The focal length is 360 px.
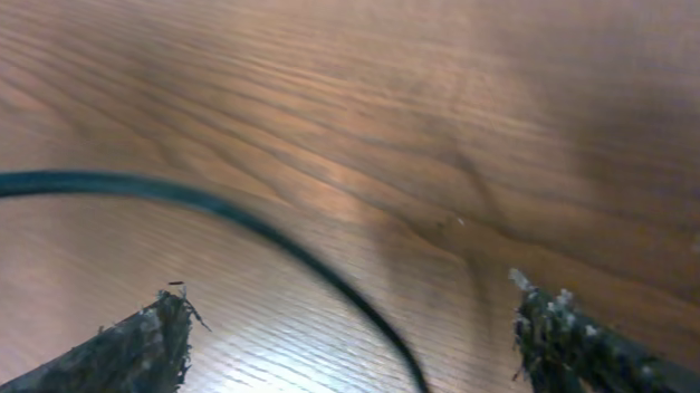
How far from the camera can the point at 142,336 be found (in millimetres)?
73

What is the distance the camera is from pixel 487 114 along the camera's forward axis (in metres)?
0.211

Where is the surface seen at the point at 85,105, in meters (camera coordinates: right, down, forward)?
(-0.202, -0.070, 0.271)

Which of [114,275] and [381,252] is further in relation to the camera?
[114,275]

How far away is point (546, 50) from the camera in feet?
0.709

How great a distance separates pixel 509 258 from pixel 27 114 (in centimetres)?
36.2

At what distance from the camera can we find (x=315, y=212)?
212 mm

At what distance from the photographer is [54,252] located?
0.237 metres

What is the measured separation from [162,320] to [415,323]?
0.441ft

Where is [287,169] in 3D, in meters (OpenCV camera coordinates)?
(-0.039, -0.017, 0.224)

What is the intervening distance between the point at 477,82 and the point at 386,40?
6.5 centimetres

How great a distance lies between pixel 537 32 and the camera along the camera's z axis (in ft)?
0.723

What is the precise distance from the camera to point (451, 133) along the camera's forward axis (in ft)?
0.693

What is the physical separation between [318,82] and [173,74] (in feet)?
0.373

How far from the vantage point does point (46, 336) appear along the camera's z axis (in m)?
0.220

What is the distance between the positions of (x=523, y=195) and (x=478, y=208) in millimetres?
24

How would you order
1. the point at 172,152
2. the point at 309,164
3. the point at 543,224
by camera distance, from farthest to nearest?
the point at 172,152
the point at 309,164
the point at 543,224

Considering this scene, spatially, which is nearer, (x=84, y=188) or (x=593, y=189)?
(x=593, y=189)

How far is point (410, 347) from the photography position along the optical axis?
0.182m

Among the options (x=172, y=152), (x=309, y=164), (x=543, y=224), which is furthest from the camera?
(x=172, y=152)

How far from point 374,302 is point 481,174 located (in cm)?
9.1

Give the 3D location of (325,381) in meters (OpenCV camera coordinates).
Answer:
(-0.013, 0.095, 0.185)

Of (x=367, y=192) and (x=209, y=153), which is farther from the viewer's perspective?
(x=209, y=153)
